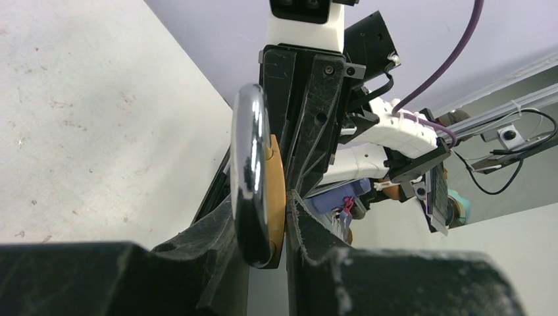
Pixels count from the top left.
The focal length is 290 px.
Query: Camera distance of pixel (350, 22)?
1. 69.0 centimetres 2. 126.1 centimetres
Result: 1
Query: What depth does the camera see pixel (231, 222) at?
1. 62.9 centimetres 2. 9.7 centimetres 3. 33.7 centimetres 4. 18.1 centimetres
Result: 2
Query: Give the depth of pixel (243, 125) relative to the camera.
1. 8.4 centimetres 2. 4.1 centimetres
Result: 1
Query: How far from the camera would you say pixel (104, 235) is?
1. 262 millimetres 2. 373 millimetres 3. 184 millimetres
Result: 2
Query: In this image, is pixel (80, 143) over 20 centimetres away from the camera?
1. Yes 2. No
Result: 1
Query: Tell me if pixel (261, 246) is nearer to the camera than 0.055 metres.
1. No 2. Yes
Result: 1
